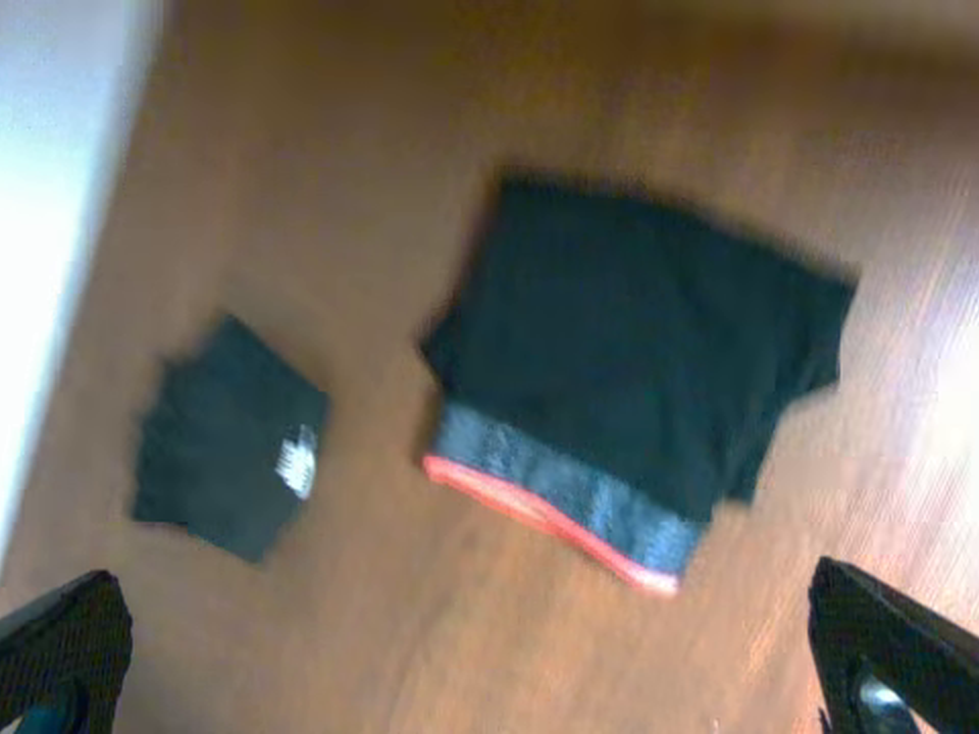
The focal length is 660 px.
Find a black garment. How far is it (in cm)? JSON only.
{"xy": [643, 335], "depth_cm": 39.4}
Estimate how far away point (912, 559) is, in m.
0.37
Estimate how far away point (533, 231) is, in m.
0.42
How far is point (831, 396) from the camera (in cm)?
38.1
